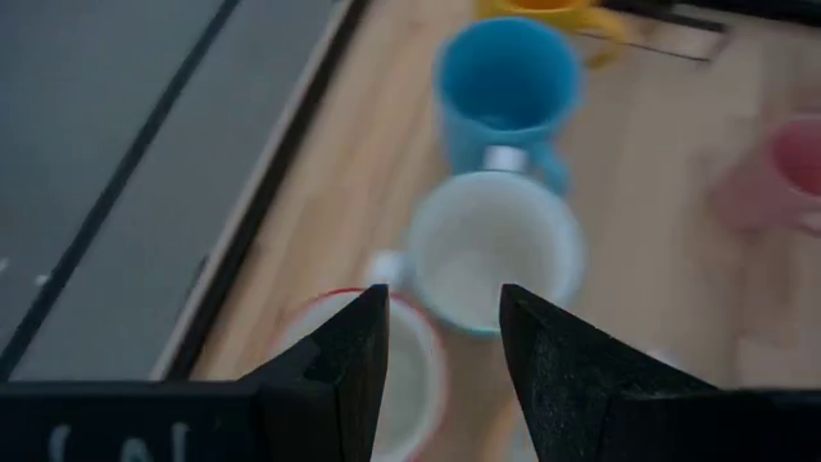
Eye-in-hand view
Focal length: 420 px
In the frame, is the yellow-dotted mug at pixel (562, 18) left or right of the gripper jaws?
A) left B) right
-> B) right
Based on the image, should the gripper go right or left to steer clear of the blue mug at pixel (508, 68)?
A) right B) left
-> B) left
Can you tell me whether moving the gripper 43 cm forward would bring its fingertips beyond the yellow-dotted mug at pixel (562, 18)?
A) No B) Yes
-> B) Yes
